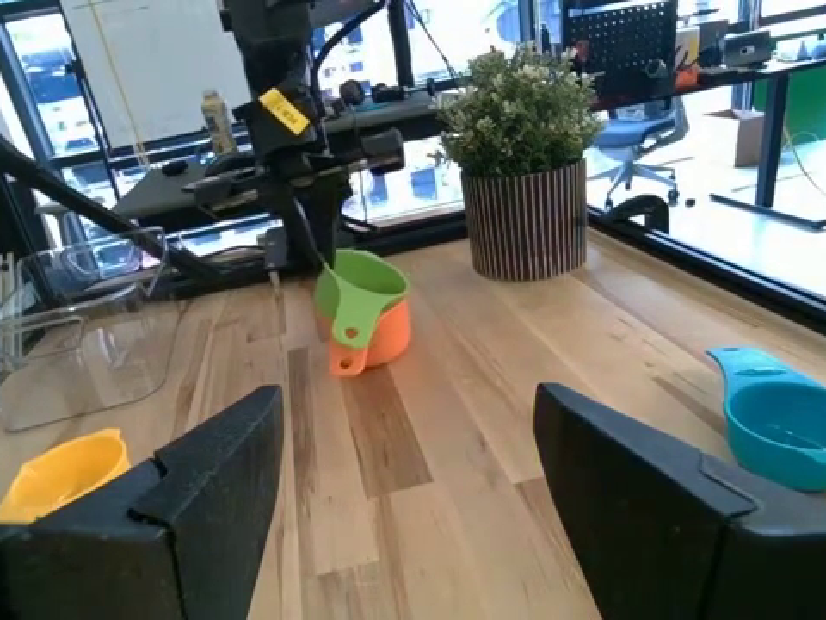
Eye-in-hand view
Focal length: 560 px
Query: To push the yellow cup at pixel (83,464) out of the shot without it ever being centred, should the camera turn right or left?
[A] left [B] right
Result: [B]
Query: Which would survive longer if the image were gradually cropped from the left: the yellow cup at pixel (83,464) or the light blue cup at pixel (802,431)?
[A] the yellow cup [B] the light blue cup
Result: [B]
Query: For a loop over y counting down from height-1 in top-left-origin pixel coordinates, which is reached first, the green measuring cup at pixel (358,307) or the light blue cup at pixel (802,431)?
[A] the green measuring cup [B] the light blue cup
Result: [B]
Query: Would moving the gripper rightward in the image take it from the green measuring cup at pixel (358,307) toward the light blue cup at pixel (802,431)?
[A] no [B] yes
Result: [B]
